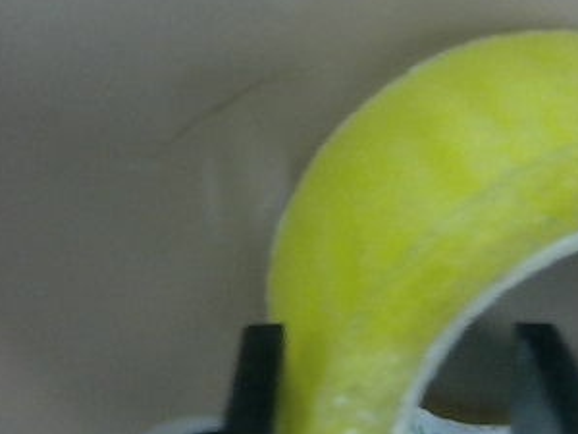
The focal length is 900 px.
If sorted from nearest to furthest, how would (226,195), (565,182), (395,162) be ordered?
(565,182)
(395,162)
(226,195)

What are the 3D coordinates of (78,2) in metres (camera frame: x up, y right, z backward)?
(0.037, -0.037, -0.158)

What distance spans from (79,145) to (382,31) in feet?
0.20

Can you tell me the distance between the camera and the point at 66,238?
179mm

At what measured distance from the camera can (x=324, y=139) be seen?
173 millimetres

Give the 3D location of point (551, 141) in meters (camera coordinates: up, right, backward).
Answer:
(0.011, 0.037, -0.124)

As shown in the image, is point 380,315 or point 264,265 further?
point 264,265

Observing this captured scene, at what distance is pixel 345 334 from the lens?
0.13 meters

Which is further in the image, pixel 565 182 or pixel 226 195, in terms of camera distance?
pixel 226 195

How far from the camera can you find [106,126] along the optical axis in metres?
0.17

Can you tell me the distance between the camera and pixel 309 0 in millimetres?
160

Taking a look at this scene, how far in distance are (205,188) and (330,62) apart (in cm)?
3.5

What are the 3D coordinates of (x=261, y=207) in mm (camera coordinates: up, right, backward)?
(2, -5, -179)

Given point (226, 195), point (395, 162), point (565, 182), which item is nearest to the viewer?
point (565, 182)

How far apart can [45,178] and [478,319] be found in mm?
95

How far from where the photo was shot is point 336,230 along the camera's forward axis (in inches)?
5.83

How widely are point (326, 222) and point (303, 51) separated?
0.03 metres

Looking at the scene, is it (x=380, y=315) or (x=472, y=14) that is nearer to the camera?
(x=380, y=315)

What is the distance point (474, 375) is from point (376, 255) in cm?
8.1

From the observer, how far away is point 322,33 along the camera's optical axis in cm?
16.3

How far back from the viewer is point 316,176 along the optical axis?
16.8cm

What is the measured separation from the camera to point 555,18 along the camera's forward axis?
0.540 feet

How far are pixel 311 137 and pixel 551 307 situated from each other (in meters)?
0.07
